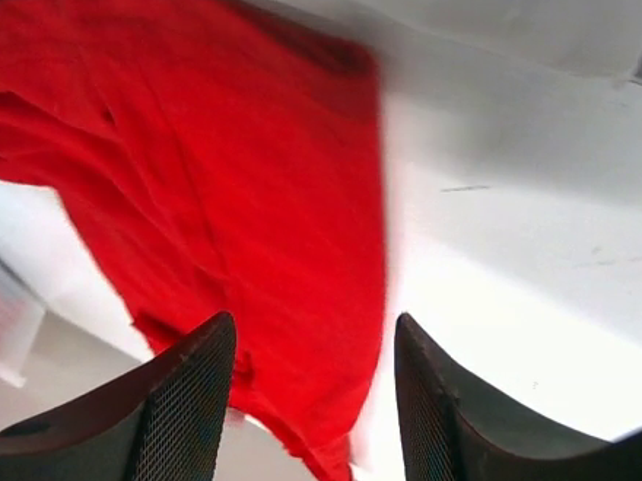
(1) From the camera, how far is pixel (34, 177)?
Solution: 28.8 cm
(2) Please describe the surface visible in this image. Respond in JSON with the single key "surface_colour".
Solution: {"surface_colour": "white"}
(3) Tell me the distance from the viewpoint to the red cloth at (232, 182).
Solution: 21.3 cm
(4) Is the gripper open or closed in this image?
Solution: The gripper is open.
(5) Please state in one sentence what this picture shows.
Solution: The picture shows a piece of red fabric lying partly over a white surface, with two dark, ridged gripper fingers at the lower edge.
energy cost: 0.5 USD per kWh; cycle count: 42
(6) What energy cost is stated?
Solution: The stated energy cost is 0.5 USD per kWh.
